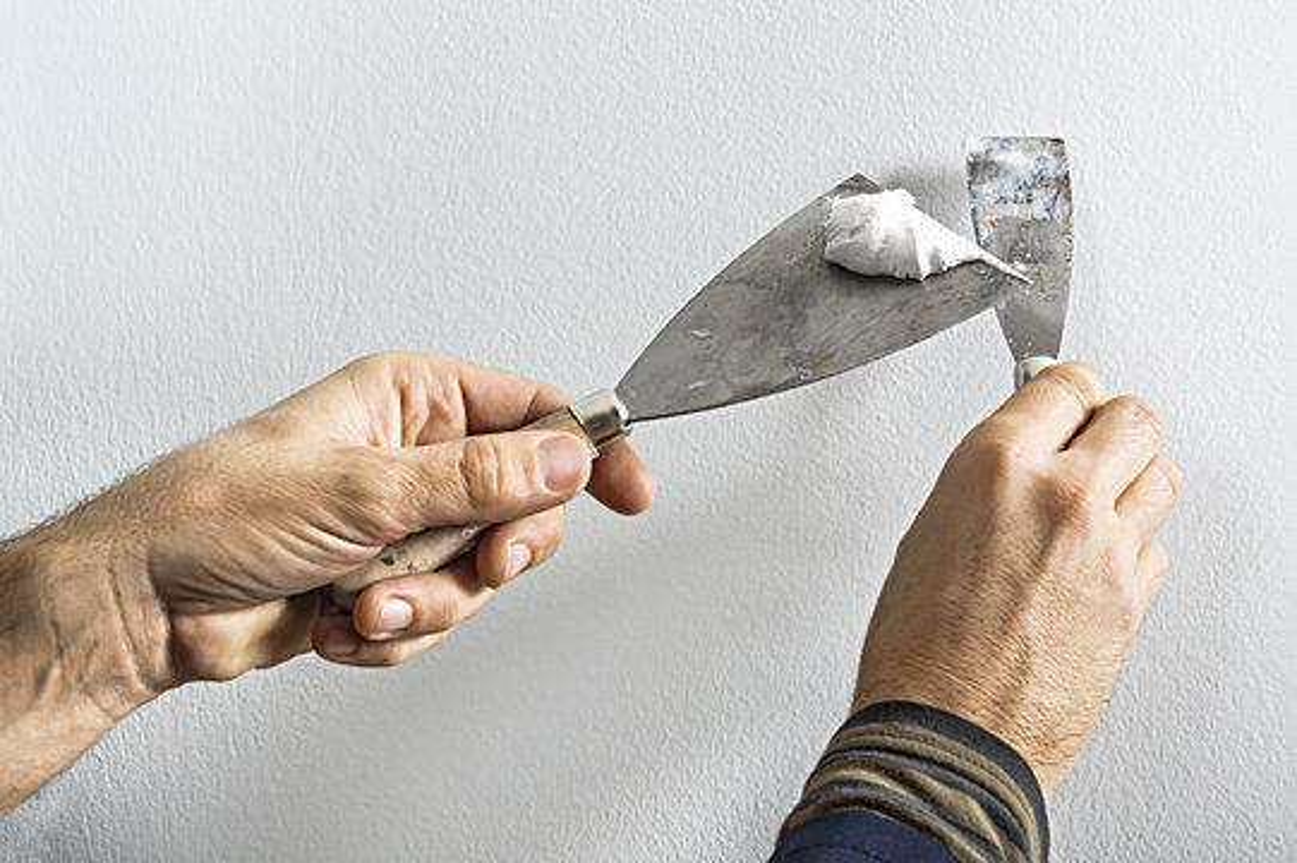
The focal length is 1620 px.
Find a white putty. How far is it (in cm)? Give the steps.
Position in the image: (895, 238)
Endpoints: (825, 224), (1020, 274)
Span in pixels = √((1020 - 825)² + (274 - 224)²) = 201 px
Actual span ≈ 6.3 cm
Distance = focal length · actual span / span in pixels = 1620 · 6.3 / 201 = 50.8 cm
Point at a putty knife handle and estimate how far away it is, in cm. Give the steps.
Position in the image: (461, 540)
Endpoints: (339, 605), (622, 401)
Span in pixels = √((622 - 339)² + (605 - 401)²) = 349 px
Actual span ≈ 10.7 cm
Distance = focal length · actual span / span in pixels = 1620 · 10.7 / 349 = 49.7 cm
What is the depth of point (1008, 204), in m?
0.556
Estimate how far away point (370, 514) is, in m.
0.468
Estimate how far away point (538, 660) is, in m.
0.598
